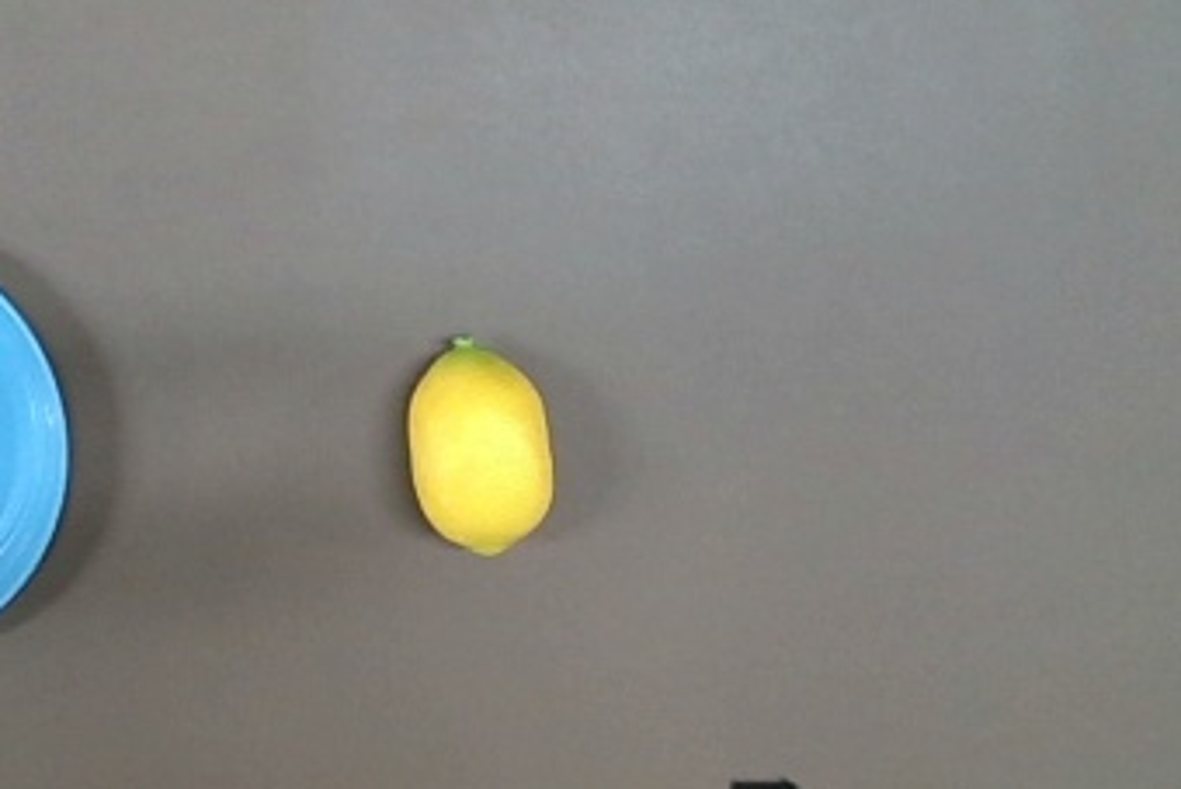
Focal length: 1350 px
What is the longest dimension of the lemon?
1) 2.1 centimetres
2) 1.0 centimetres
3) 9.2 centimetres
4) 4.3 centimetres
3)
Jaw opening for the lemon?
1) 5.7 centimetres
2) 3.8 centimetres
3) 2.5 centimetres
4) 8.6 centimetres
1)
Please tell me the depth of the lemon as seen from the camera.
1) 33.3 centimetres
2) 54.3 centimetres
2)
